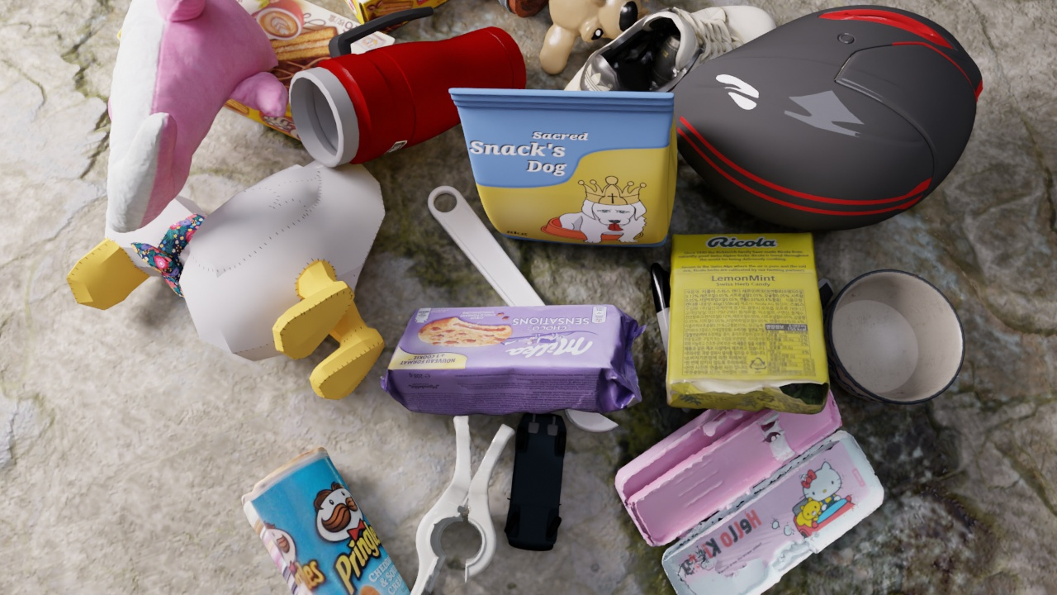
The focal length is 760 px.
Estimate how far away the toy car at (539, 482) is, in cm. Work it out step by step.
Endpoints: (545, 413), (529, 550)
Real span: about 11.5 cm
Span in pixels = sqrt((545 - 529)^2 + (550 - 413)^2) = 138 px
Depth = focal length * real span / span in pixels = 760 * 11.5 / 138 = 63.3 cm
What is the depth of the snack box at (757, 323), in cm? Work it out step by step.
Endpoints: (751, 234), (751, 411)
Real span: about 14.5 cm
Span in pixels = 411 - 234 = 177 px
Depth = focal length * real span / span in pixels = 760 * 14.5 / 177 = 62.3 cm
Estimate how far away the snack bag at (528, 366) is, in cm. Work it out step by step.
Endpoints: (381, 381), (637, 377)
Real span: about 20.8 cm
Span in pixels = sqrt((637 - 381)^2 + (381 - 377)^2) = 256 px
Depth = focal length * real span / span in pixels = 760 * 20.8 / 256 = 61.8 cm
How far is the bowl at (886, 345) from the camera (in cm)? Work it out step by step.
Endpoints: (825, 338), (964, 338)
Real span: about 12.1 cm
Span in pixels = 964 - 825 = 139 px
Depth = focal length * real span / span in pixels = 760 * 12.1 / 139 = 66.2 cm
